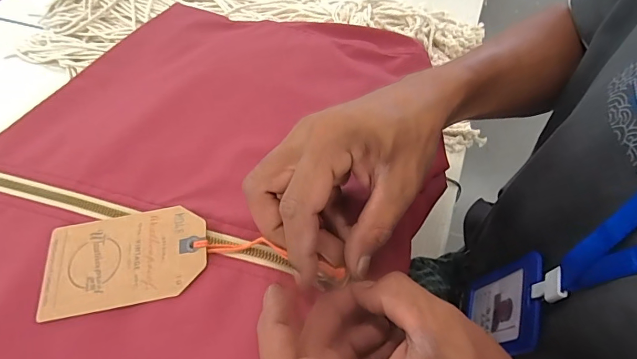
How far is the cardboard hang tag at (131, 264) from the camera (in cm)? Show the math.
Endpoints: (42, 277), (205, 245)
Physical size: about 10.6 cm
Size in pixels = sqrt((205 - 42)^2 + (277 - 245)^2) = 166 px
Focal length: about 400 px
Depth = focal length * physical size / size in pixels = 400 * 10.6 / 166 = 25.5 cm
